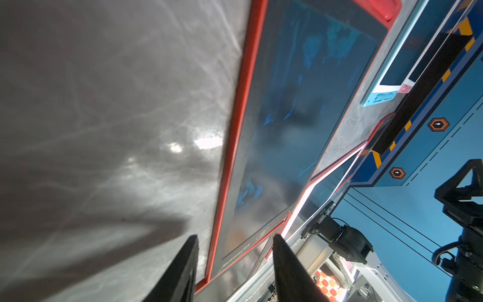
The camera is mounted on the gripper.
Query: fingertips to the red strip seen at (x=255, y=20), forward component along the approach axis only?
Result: 0.006 meters
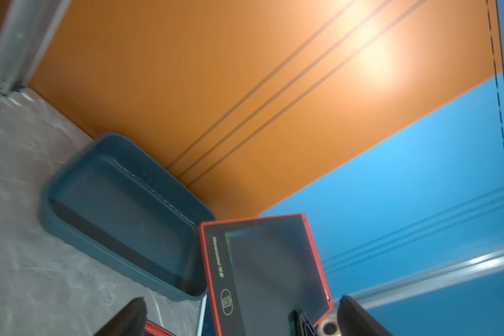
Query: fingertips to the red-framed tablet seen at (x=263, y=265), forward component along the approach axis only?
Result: 0.131 meters
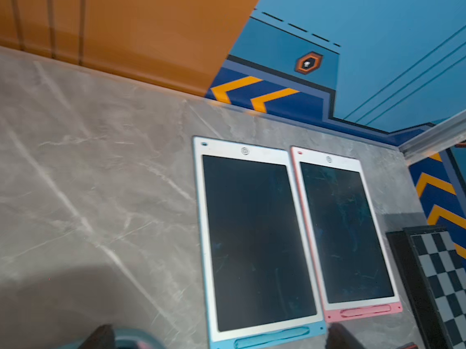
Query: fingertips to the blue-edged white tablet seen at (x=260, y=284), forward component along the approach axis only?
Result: 0.227 meters
